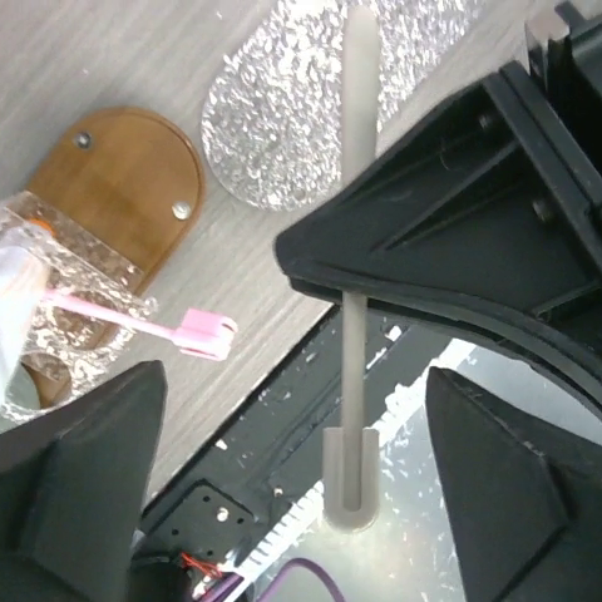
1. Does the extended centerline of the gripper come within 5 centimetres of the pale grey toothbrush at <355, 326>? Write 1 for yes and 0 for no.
1
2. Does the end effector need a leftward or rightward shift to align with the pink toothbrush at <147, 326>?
Left
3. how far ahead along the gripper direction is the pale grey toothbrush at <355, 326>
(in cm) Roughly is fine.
2 centimetres
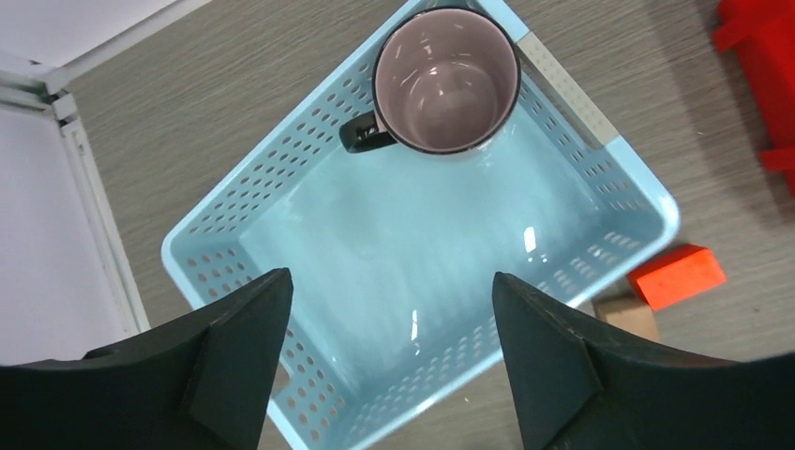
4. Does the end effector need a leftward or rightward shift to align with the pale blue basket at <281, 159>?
Left
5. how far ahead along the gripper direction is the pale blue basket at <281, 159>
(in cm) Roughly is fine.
16 centimetres
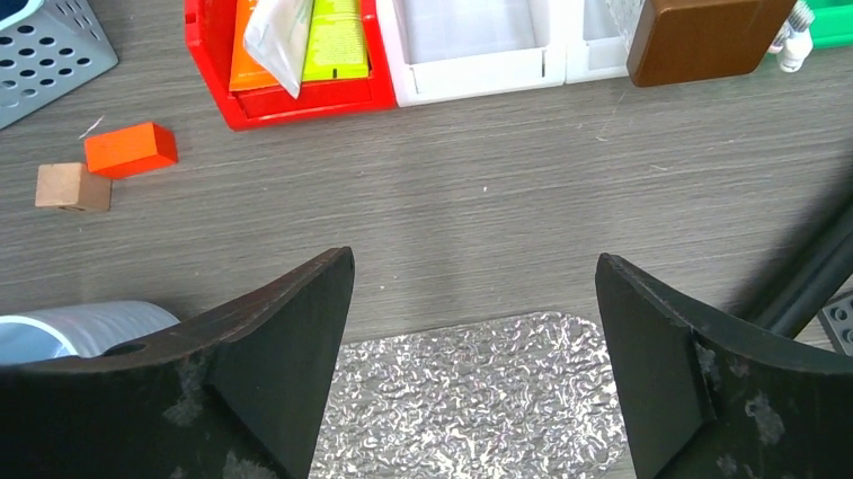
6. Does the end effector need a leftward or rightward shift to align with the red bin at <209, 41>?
Left
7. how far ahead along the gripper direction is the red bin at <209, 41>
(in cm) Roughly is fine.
20 centimetres
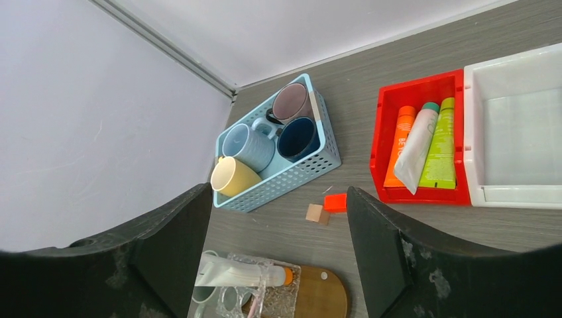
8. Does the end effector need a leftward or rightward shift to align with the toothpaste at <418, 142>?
Right
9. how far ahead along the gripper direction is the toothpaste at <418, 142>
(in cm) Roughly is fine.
20 centimetres
